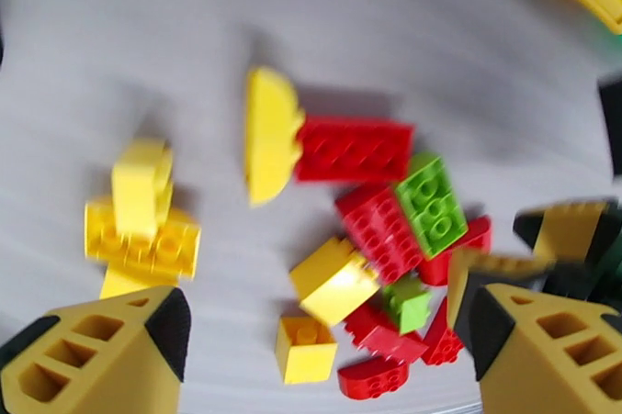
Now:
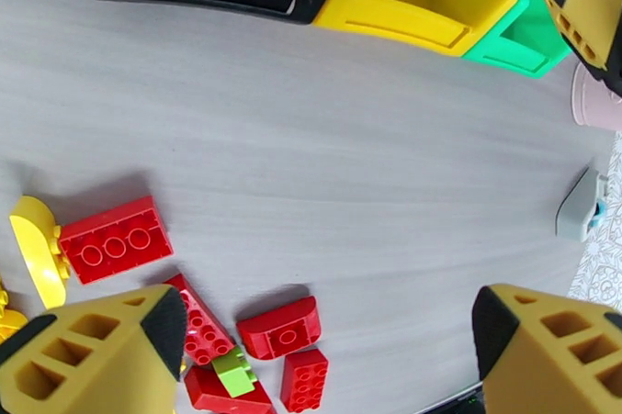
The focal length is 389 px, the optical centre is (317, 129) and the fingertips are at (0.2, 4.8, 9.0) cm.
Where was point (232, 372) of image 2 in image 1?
[413, 301]
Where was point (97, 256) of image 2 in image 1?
[332, 156]
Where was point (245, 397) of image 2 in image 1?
[411, 335]
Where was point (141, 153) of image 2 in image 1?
[392, 62]
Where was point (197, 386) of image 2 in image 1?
[369, 319]
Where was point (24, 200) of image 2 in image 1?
[271, 71]
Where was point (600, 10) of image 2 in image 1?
out of view
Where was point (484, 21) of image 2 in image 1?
out of view
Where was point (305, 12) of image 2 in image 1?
out of view
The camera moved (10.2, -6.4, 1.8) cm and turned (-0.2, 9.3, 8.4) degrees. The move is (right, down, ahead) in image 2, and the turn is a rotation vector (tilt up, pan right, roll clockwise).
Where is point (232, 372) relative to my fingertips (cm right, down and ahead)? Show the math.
Match in image 1: (413, 301)
Lens distortion: too large to triangulate
Depth ≈ 22.1 cm
Right of the camera ≈ -5.9 cm
Down from the camera ≈ 16.8 cm
From the fingertips = (right, down, depth) - fingertips = (-5.9, 16.8, 22.1) - (0.2, 4.8, 9.0) = (-6.1, 12.0, 13.1) cm
Would the fingertips close on that exact spot? no
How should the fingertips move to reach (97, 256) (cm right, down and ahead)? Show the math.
Match in image 1: (332, 156)
Lens distortion: too large to triangulate
Depth ≈ 18.0 cm
Right of the camera ≈ -12.3 cm
Down from the camera ≈ 7.1 cm
From the fingertips = (right, down, depth) - fingertips = (-12.3, 7.1, 18.0) - (0.2, 4.8, 9.0) = (-12.5, 2.3, 9.0) cm
Would the fingertips close on that exact spot? no
